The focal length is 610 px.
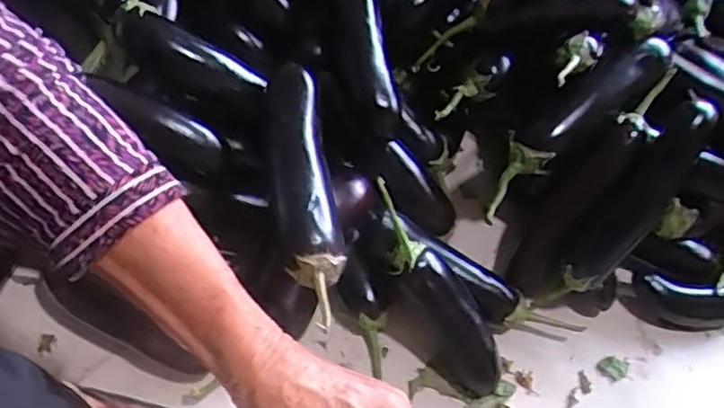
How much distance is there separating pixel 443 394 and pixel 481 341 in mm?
74

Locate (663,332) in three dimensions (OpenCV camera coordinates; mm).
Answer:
(367, 157, 745)

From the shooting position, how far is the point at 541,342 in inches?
28.52

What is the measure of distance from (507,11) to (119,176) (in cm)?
56.0

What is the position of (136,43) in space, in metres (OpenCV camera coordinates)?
(-0.233, -0.166, 0.634)

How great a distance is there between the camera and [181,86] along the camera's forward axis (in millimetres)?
653

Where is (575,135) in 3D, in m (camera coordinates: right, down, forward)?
(0.247, -0.080, 0.709)

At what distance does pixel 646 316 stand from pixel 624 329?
0.040 metres

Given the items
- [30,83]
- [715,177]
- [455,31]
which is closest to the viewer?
[30,83]

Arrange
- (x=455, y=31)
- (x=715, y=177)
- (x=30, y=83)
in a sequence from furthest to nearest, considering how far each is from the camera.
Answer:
1. (x=455, y=31)
2. (x=715, y=177)
3. (x=30, y=83)

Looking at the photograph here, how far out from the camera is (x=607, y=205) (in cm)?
71.2

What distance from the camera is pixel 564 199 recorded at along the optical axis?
29.57 inches

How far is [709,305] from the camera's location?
72.7 centimetres

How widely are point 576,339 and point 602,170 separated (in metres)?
0.202

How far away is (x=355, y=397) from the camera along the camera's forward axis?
0.323 meters

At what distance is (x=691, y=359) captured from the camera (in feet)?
2.382

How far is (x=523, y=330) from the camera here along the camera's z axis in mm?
730

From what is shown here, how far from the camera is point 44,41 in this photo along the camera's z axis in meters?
0.310

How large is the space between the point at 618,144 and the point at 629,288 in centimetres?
18.4

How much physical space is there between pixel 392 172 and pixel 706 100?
35.4cm

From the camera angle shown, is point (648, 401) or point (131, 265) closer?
point (131, 265)

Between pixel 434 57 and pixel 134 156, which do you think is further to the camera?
pixel 434 57

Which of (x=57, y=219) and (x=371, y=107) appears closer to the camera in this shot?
(x=57, y=219)
